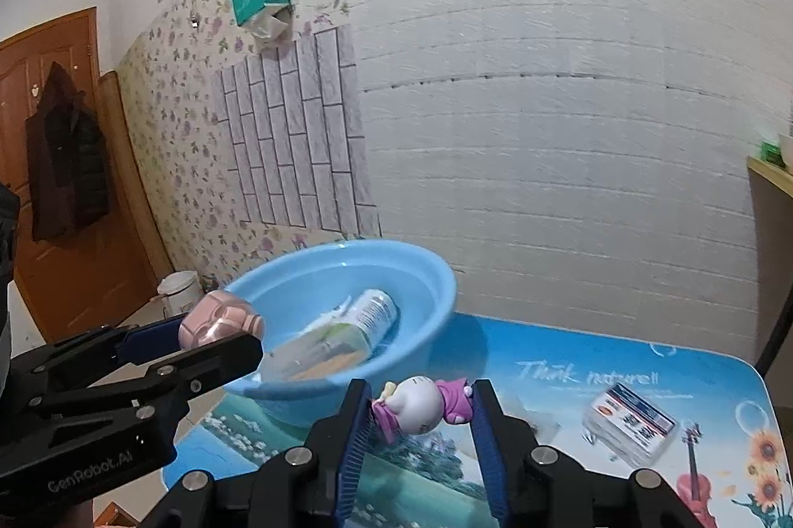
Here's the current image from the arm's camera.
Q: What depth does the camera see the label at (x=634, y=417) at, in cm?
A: about 24.0 cm
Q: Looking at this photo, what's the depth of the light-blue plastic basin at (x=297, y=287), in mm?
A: about 419 mm
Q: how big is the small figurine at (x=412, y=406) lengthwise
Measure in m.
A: about 0.034 m
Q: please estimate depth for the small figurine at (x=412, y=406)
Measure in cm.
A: about 11.0 cm
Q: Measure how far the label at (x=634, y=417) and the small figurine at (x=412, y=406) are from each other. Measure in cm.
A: about 23.1 cm
